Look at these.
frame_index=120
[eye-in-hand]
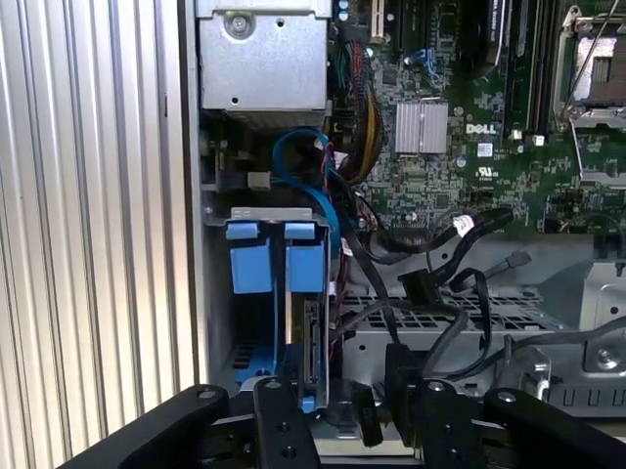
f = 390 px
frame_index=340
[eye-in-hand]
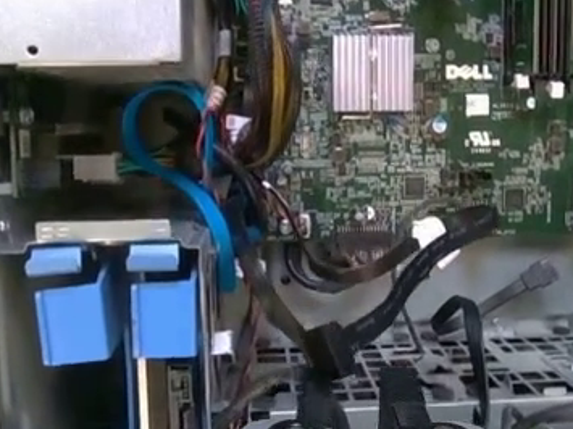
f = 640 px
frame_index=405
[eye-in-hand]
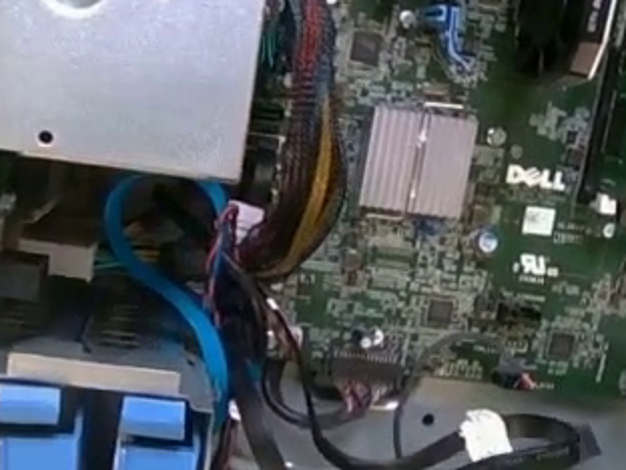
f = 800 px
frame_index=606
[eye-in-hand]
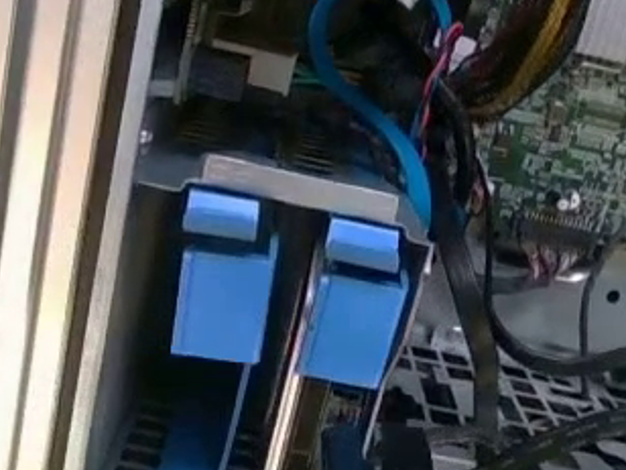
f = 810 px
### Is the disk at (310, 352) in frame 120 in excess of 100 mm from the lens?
Yes.

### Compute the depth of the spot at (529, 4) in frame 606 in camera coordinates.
~224 mm.

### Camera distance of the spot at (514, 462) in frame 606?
~191 mm.

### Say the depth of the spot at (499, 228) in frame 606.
~321 mm.

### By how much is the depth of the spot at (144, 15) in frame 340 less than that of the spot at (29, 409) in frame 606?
174 mm.

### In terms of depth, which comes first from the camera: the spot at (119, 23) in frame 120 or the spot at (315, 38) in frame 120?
The spot at (315, 38) in frame 120.

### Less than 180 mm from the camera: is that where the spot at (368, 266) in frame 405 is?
No.

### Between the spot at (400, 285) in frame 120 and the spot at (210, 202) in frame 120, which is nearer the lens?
The spot at (210, 202) in frame 120.

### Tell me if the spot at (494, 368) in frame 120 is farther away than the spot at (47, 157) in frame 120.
No.

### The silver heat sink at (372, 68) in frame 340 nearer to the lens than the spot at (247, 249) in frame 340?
No.

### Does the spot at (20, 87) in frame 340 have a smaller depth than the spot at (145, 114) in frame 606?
No.

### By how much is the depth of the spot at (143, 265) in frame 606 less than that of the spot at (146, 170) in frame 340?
49 mm.

